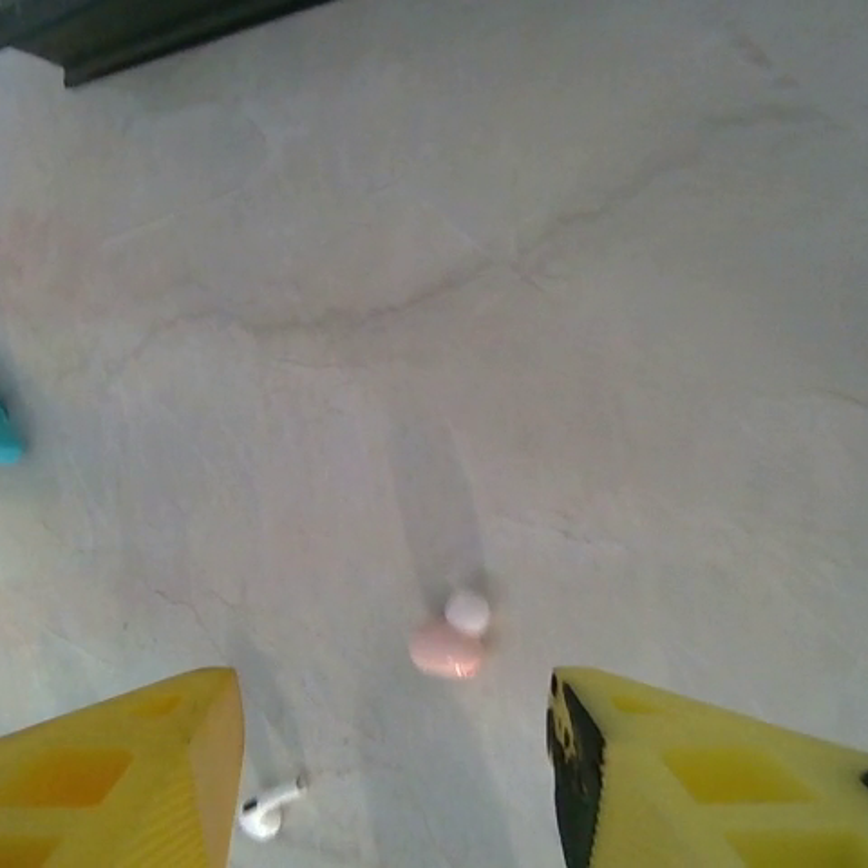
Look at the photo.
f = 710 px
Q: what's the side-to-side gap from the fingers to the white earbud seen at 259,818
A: 4.5 centimetres left, approximately.
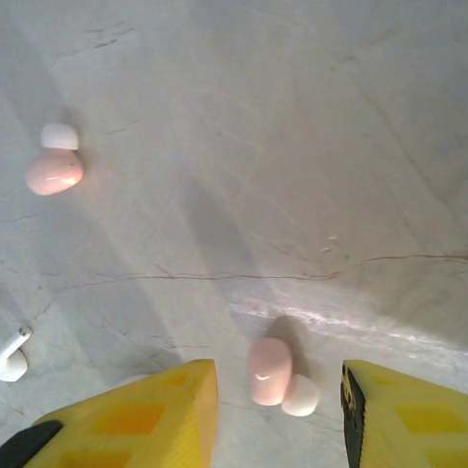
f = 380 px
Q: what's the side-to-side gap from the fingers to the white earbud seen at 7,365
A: 13.0 centimetres left, approximately.
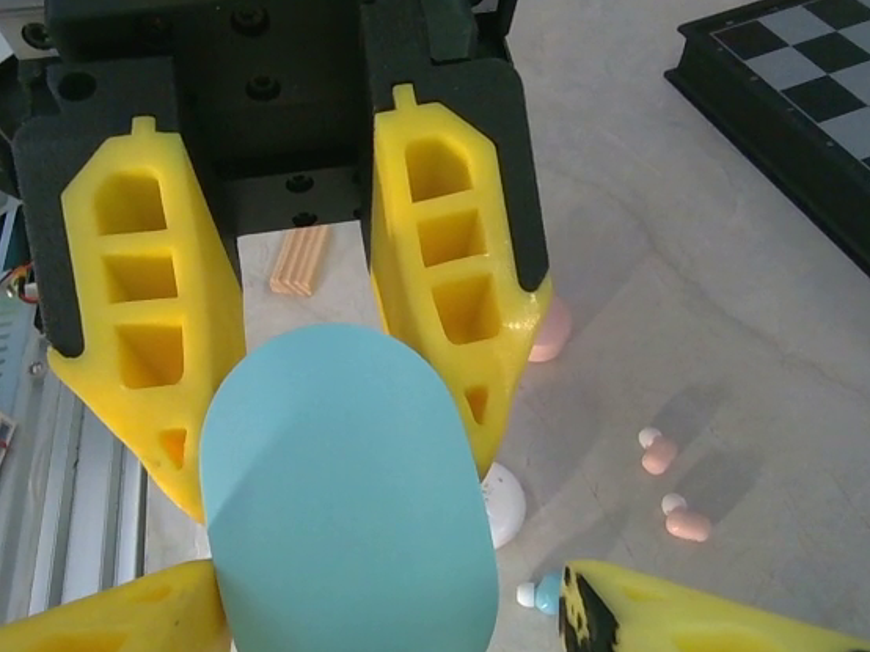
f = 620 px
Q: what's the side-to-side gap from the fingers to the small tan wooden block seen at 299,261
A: 6.6 centimetres left, approximately.
